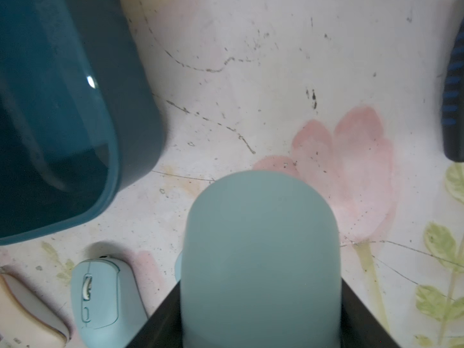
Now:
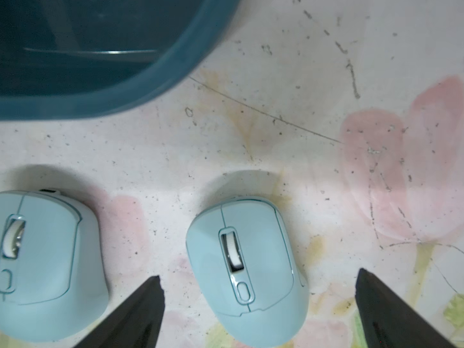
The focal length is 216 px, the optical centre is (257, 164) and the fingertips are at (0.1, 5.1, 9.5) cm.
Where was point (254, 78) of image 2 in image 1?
[190, 161]
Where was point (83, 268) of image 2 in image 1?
[126, 303]
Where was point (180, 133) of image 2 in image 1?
[161, 204]
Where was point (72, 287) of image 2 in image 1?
[120, 316]
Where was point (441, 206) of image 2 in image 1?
[355, 209]
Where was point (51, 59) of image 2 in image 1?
[87, 186]
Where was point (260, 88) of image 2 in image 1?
[195, 166]
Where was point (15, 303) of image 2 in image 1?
[92, 328]
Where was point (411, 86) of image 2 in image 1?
[285, 135]
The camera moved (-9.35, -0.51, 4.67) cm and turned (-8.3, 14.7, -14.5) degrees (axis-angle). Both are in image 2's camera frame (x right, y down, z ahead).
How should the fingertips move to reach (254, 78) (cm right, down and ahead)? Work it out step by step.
In image 1: (190, 161)
Lens distortion: small
Corrected for the turn = (190, 161) rotated by (8.3, -14.7, 14.5) degrees = (129, 100)
Parallax in x = 129 - 254 = -125 px
Pixels from centre = 129 - 257 = -128 px
Depth = (focal length * move right - pixels from centre * move ahead) / parallax = (216 * (-9.35) - (-128) * 4.67) / (-125) = (-2019.6 - (-597.76)) / (-125) = -1421.84 / (-125) = 11.4 cm
Right of the camera ≈ -0.2 cm
Down from the camera ≈ -4.2 cm
Offset = (right, down, depth) - fingertips = (-0.2, -4.2, 11.4) - (0.1, 5.1, 9.5) = (-0.3, -9.3, 1.9) cm
Is that point where the fingertips would close? no
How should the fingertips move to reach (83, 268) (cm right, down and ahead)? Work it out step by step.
In image 1: (126, 303)
Lens distortion: small
Corrected for the turn = (126, 303) rotated by (8.3, -14.7, 14.5) degrees = (15, 240)
Parallax in x = 15 - 83 = -68 px
Pixels from centre = 15 - 257 = -242 px
Depth = (focal length * move right - pixels from centre * move ahead) / parallax = (216 * (-9.35) - (-242) * 4.67) / (-68) = (-2019.6 - (-1130.14)) / (-68) = -889.46 / (-68) = 13.1 cm
Right of the camera ≈ -10.6 cm
Down from the camera ≈ 5.9 cm
Offset = (right, down, depth) - fingertips = (-10.6, 5.9, 13.1) - (0.1, 5.1, 9.5) = (-10.7, 0.8, 3.6) cm
Is that point where the fingertips would close? no
